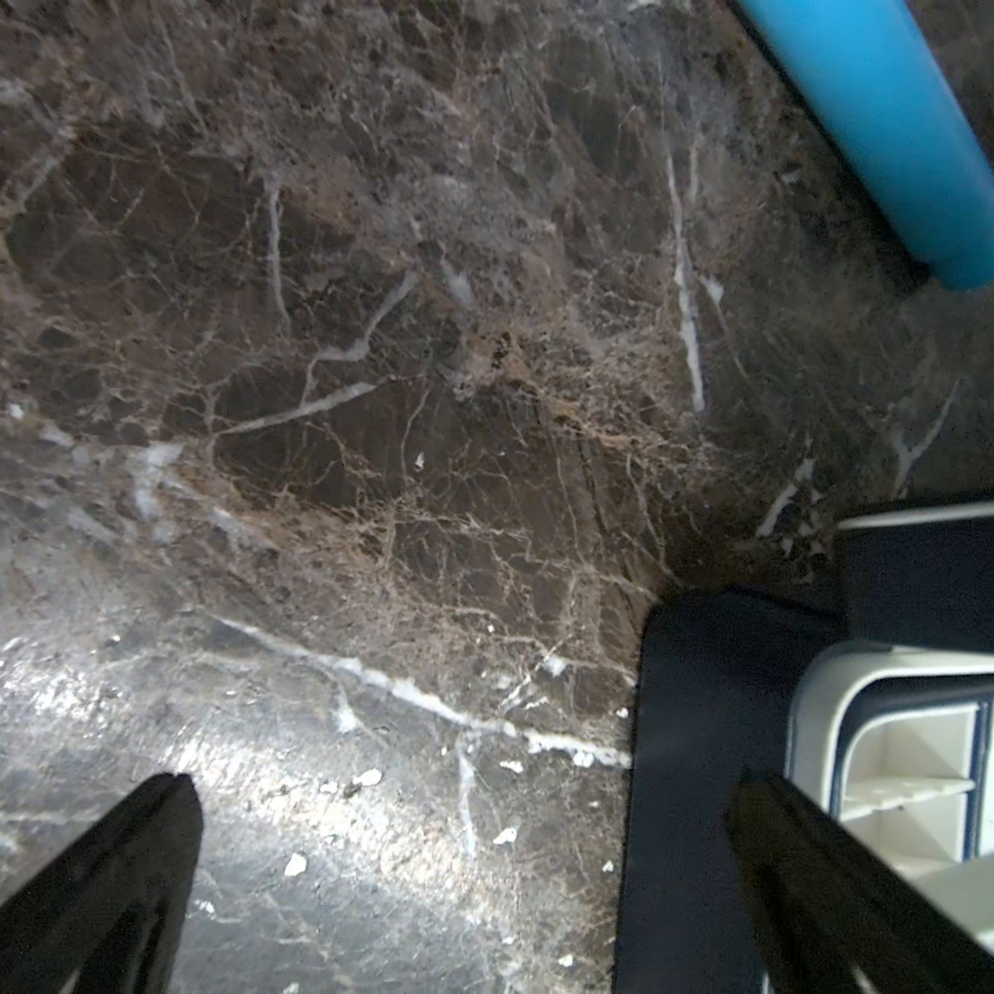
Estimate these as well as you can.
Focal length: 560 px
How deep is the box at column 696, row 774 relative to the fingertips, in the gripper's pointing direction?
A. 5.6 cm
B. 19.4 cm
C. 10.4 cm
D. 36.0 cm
A
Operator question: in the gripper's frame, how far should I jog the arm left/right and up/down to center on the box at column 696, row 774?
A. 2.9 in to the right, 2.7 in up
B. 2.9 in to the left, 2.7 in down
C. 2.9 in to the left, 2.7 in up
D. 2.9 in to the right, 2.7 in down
D
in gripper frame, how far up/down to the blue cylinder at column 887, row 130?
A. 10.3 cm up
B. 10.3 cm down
A
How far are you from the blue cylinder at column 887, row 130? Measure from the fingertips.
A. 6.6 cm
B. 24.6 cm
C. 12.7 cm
B
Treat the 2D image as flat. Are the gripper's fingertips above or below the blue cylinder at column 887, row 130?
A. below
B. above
A
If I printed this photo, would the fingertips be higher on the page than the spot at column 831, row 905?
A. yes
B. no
A
